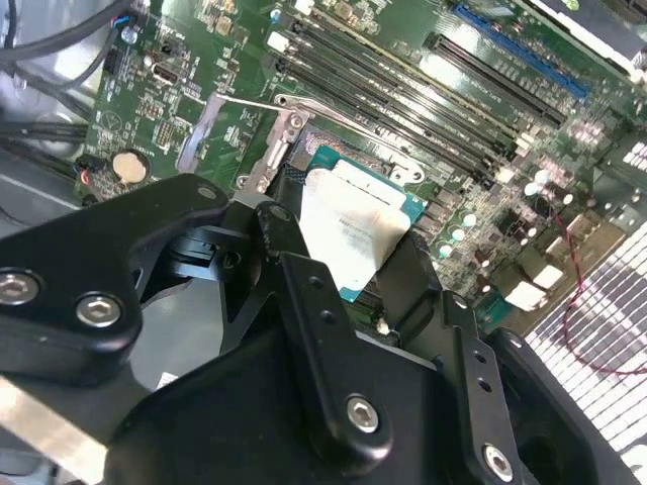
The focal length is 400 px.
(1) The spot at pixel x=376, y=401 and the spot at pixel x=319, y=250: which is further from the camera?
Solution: The spot at pixel x=319, y=250 is further.
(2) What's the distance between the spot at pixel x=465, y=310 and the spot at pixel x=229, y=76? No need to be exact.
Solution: That's roughly 182 millimetres.
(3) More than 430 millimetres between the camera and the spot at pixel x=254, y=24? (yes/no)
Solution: No.
